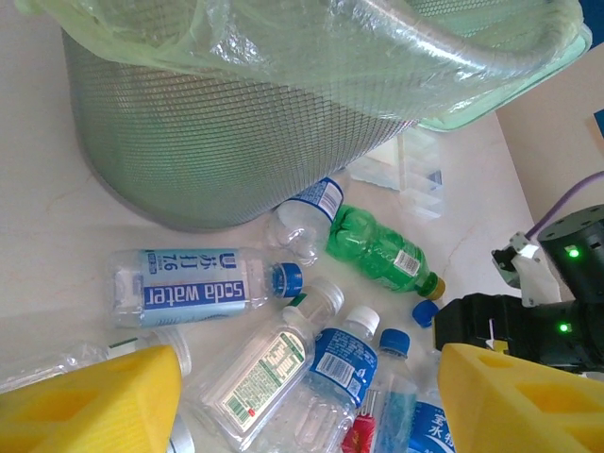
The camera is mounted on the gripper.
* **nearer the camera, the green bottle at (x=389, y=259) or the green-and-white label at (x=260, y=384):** the green-and-white label
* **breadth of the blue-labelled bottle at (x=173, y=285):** 5.3 cm
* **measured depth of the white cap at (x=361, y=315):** 36.5 cm
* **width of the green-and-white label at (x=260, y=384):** 3.0 cm
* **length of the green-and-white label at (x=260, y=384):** 7.7 cm
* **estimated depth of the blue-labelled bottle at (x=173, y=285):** 26.8 cm
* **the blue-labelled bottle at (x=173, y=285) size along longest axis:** 15.8 cm
